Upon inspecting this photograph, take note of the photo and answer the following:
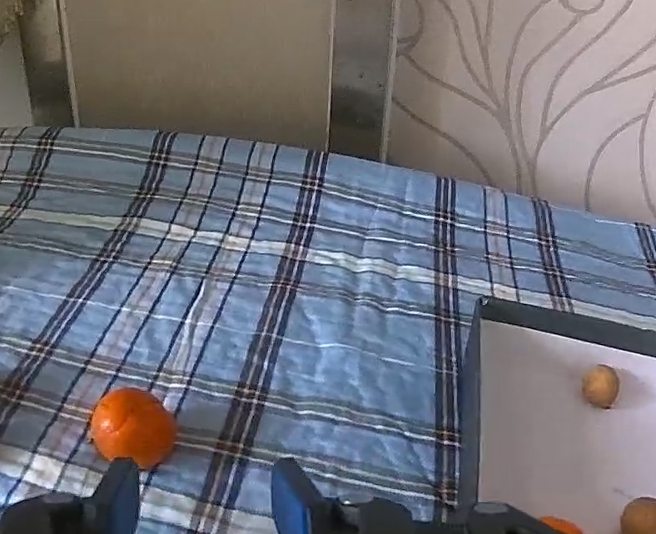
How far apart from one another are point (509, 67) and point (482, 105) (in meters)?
0.050

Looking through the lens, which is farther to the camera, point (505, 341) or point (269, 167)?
point (269, 167)

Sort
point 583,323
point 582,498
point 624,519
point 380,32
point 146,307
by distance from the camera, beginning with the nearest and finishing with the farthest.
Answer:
point 624,519 → point 582,498 → point 583,323 → point 146,307 → point 380,32

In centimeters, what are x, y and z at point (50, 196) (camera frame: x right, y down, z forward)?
(-22.6, -6.2, 47.1)

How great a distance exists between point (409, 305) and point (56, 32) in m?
0.470

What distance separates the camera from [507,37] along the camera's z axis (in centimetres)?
57.4

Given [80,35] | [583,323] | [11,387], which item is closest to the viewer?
[11,387]

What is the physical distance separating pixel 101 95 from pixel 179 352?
404 mm

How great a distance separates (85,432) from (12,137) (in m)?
0.339

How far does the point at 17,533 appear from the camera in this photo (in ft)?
0.233

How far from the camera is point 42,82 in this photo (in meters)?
0.611

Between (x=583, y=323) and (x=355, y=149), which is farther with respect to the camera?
(x=355, y=149)

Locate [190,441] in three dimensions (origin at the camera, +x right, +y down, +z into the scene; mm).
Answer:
(-66, 85, 287)

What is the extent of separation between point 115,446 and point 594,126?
56.5cm

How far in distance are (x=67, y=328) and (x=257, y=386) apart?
0.408 ft

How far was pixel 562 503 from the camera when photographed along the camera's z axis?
272 mm

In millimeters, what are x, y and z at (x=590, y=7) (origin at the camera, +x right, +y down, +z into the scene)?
(271, -257, 538)

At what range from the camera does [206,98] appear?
610 millimetres

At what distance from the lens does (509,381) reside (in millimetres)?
336

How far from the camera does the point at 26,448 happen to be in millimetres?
269

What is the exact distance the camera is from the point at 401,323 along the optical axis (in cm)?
38.2

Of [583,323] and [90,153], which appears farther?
[90,153]

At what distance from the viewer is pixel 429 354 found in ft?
1.178
